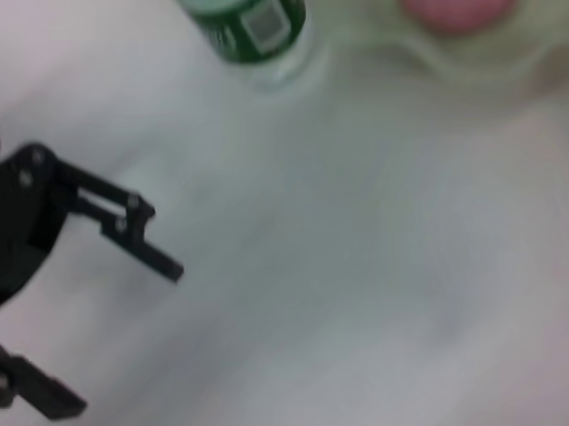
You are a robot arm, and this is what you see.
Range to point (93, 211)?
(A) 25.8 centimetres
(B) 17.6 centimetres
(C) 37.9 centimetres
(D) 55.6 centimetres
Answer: A
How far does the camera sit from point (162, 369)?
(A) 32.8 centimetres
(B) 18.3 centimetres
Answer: A
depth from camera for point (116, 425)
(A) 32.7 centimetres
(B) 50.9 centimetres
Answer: A
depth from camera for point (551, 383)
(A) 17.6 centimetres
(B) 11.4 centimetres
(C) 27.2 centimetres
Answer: C
